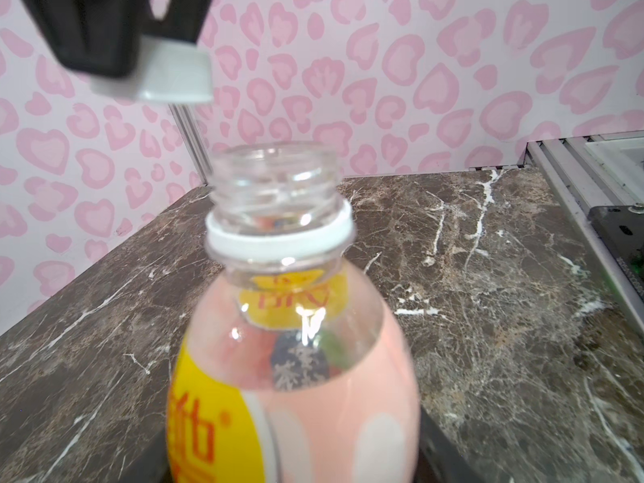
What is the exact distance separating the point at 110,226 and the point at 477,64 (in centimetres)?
73.7

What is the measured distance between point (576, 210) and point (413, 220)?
17.5 centimetres

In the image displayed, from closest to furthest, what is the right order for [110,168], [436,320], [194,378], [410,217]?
[194,378]
[436,320]
[410,217]
[110,168]

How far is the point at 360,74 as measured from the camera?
20.52 inches

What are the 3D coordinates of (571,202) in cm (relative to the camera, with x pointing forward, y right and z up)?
(35.1, 29.9, 4.4)

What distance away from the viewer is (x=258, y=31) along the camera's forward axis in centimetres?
53.4

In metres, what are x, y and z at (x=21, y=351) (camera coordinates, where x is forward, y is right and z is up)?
(0.328, -0.398, -0.137)

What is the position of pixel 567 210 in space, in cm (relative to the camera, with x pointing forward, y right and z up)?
(34.5, 29.0, 3.4)

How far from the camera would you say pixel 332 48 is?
512 mm

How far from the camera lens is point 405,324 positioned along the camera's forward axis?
26.3cm

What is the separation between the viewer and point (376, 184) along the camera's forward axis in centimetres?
48.9

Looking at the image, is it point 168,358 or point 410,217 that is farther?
point 410,217

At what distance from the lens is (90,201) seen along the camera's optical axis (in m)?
0.496

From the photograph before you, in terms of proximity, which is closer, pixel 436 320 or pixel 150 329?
pixel 436 320

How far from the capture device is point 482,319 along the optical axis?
0.254m

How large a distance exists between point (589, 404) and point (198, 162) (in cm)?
80.4

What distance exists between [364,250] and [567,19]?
16.53 inches

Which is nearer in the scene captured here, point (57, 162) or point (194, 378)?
point (194, 378)

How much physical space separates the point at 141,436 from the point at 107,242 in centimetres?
44.6

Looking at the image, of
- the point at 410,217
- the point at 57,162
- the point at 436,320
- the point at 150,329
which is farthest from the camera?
the point at 57,162

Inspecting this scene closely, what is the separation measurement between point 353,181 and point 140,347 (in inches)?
16.21

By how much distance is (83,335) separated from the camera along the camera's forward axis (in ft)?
1.080

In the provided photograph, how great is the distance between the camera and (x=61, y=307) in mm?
386
